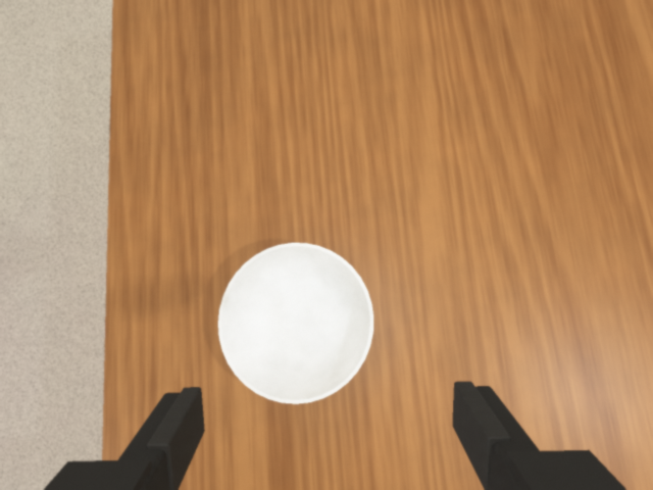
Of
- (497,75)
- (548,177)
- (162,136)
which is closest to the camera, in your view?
(548,177)

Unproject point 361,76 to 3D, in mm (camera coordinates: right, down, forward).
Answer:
(42, -200, 487)

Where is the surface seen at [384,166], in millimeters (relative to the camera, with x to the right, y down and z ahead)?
(65, -88, 463)

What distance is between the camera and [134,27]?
541 mm

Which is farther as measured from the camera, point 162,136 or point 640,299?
point 162,136

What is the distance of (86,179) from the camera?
1521 mm

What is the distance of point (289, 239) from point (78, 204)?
4.480 feet

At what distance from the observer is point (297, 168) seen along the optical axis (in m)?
0.475

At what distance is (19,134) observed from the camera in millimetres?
1595

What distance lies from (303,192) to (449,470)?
321mm

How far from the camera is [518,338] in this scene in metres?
0.412

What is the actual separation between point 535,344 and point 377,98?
0.316 m

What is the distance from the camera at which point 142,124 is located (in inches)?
20.16

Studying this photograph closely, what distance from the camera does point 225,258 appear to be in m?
0.466

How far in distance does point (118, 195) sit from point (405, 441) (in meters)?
0.426

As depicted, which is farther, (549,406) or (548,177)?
(548,177)

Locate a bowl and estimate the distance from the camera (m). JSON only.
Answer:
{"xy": [296, 323], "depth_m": 0.438}

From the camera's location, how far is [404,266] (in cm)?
43.9
